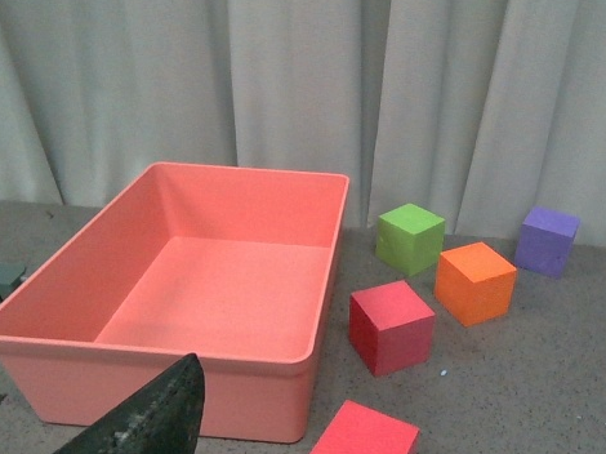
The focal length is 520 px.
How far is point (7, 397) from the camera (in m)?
0.45
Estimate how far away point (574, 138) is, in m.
0.67
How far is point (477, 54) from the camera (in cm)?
63.2
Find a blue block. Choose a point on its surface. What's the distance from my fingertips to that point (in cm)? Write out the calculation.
Where the fingertips would meet: pixel (421, 373), depth ≈ 10.2 cm
Blue block: pixel (548, 230), depth ≈ 63.7 cm
Ahead = object depth - fingertip depth = 63.7 - 10.2 = 53.5 cm
Right of the fingertips ≈ 21.2 cm
Down from the fingertips ≈ -8.0 cm
Distance = sqrt(ahead^2 + right^2 + down^2) = sqrt(53.5^2 + 21.2^2 + (-8.0)^2) = 58.1 cm
